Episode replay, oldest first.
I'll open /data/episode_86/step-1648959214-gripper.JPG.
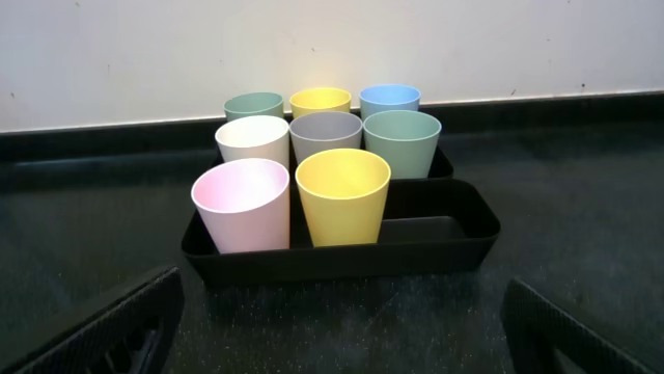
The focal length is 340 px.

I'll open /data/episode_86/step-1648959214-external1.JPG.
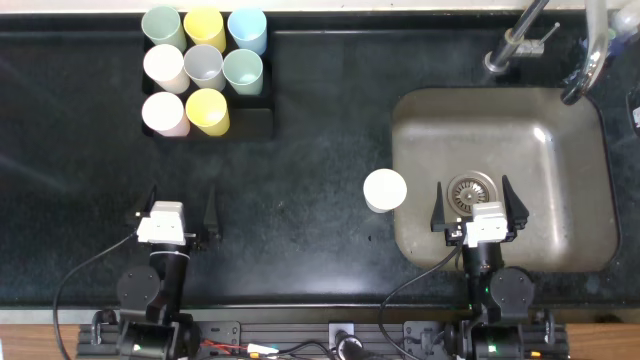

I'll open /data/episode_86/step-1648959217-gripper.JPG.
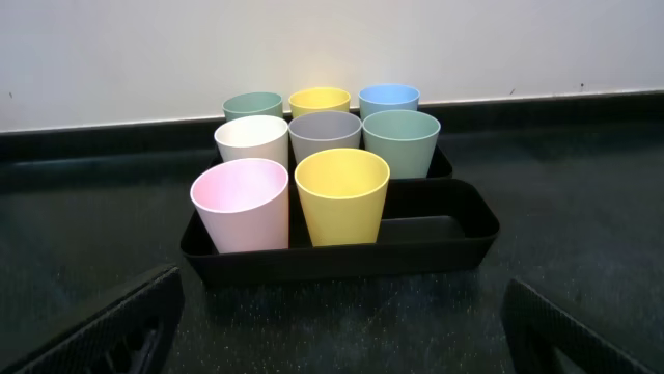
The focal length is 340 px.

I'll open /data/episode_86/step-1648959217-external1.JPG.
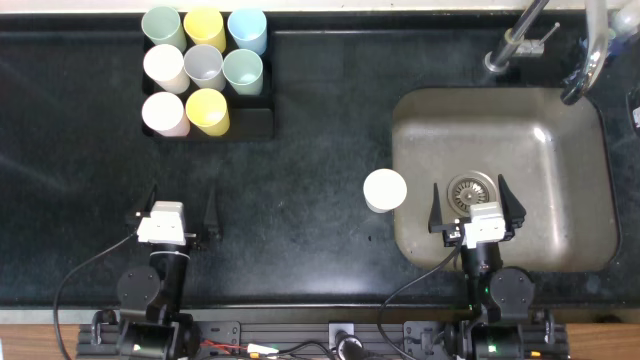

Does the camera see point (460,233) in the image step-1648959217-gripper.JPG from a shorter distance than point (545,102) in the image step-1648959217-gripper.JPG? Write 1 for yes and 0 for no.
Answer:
1
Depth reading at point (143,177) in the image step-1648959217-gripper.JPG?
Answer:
Approx. 47.9 cm.
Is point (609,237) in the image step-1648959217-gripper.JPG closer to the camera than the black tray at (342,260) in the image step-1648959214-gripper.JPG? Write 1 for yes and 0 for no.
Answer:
0
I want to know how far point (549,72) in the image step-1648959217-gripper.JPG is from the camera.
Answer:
Approx. 49.6 cm.
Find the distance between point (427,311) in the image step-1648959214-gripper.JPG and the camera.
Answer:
Approx. 26.7 cm.
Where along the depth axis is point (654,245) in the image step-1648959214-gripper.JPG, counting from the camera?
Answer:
Approx. 31.8 cm.
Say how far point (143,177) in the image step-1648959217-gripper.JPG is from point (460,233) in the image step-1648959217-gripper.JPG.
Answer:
Approx. 42.4 cm.
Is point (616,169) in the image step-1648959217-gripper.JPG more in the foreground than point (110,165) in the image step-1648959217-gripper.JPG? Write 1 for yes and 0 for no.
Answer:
1
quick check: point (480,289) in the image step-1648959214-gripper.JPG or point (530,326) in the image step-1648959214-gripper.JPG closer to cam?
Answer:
Point (530,326) in the image step-1648959214-gripper.JPG.
